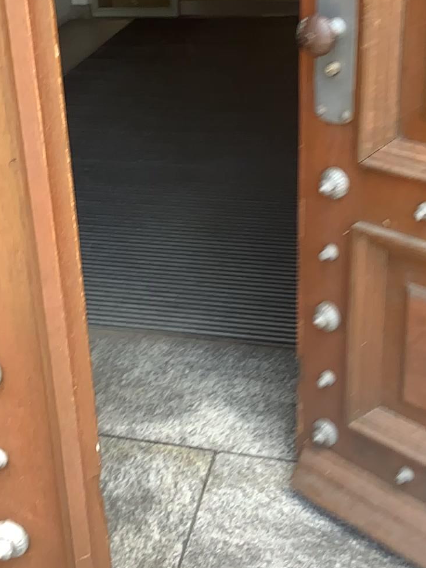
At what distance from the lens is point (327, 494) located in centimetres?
207

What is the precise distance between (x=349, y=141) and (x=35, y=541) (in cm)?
90

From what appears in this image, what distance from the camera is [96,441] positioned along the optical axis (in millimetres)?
2315

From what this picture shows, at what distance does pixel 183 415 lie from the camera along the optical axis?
2424 millimetres

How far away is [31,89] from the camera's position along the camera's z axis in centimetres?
101

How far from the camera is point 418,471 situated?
1.93 m

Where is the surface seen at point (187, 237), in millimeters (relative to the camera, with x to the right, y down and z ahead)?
(-92, -171, 3392)

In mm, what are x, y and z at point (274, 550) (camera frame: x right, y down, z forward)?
(127, 557, 2010)

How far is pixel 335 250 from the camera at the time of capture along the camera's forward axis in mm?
1842

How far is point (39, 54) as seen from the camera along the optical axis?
983mm

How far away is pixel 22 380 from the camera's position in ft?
4.12

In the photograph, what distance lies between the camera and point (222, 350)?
2.70 meters

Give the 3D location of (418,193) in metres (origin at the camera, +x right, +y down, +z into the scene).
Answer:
(0.36, -0.16, 1.67)
